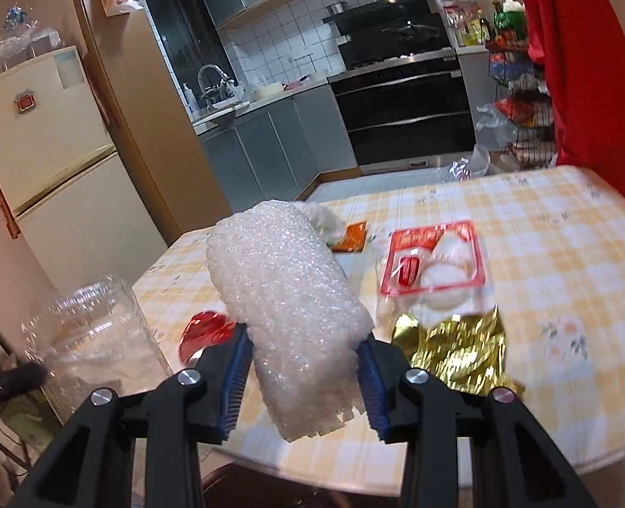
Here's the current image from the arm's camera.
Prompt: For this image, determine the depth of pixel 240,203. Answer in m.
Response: 1.543

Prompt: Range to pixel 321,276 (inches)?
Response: 4.8

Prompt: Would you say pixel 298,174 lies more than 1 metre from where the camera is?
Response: Yes

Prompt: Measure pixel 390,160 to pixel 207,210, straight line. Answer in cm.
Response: 140.9

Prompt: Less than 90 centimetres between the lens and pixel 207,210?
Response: No

